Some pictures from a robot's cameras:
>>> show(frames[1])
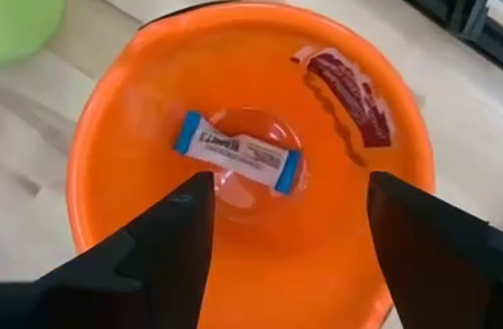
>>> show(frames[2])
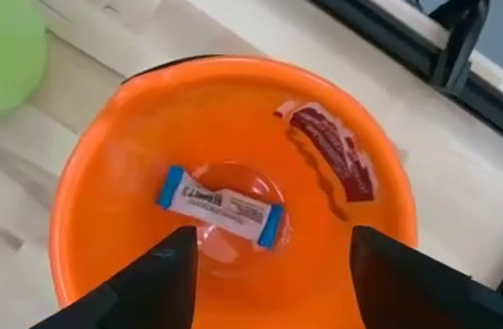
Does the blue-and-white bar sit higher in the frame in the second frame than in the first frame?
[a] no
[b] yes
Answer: [a]
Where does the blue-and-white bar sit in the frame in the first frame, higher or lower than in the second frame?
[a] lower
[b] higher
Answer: [b]
